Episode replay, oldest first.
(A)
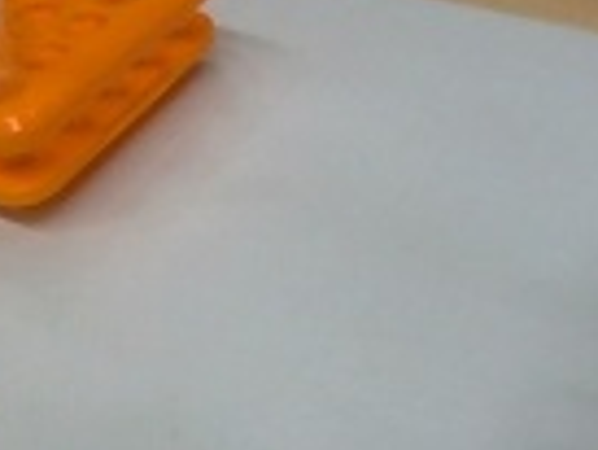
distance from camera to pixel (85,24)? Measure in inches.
around 13.4 inches
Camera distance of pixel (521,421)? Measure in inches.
around 10.1 inches
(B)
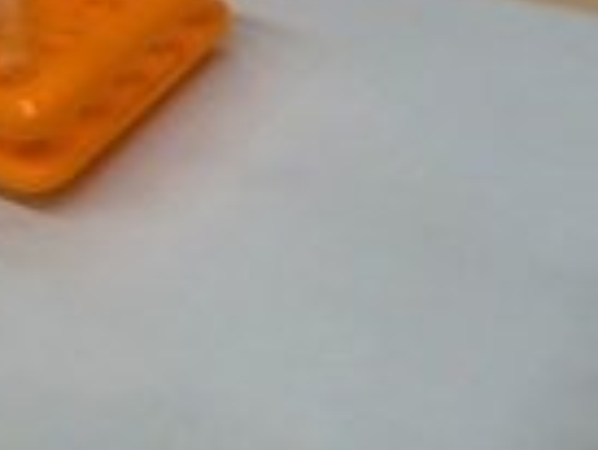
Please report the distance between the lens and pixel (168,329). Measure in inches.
around 11.1 inches
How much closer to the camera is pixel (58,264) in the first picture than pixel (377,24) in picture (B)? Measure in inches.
3.5 inches
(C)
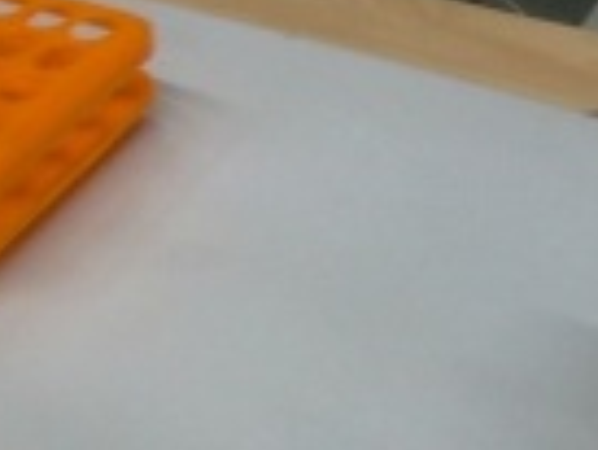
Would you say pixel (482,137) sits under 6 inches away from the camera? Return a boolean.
false
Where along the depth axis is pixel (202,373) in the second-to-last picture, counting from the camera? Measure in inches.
around 10.6 inches
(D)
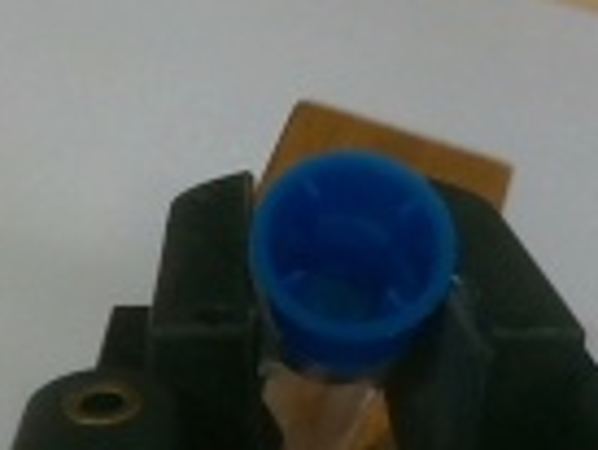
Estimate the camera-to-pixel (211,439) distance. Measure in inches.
around 3.0 inches
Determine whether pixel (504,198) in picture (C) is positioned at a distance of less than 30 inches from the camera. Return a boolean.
true
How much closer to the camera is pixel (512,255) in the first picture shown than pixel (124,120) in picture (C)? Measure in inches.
2.5 inches
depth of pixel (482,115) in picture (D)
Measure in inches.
around 10.6 inches
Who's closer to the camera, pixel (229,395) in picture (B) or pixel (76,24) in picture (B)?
pixel (229,395) in picture (B)
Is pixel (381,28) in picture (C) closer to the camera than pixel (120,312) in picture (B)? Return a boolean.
false
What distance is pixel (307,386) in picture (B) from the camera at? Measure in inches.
around 10.4 inches
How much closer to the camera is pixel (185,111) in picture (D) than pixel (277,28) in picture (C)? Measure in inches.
9.0 inches
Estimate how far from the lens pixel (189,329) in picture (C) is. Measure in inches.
around 12.2 inches
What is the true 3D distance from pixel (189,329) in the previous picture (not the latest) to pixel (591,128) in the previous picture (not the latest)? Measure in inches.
around 7.3 inches
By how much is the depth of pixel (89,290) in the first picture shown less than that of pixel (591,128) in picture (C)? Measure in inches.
3.3 inches
